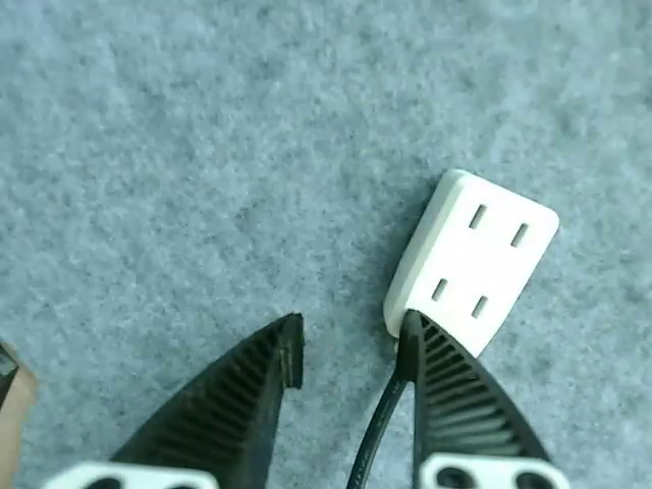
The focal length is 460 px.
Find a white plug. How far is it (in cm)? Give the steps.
Pixel: (479, 243)
Opposite edges: (440, 324), (505, 189)
Size in the image = √((505 - 440)² + (324 - 189)²) = 150 px
True size ≈ 3.9 cm
Distance = focal length · true size / size in the image = 460 · 3.9 / 150 = 12.0 cm
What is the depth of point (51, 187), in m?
0.131
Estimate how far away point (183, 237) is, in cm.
13.4
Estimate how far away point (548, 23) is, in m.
0.124
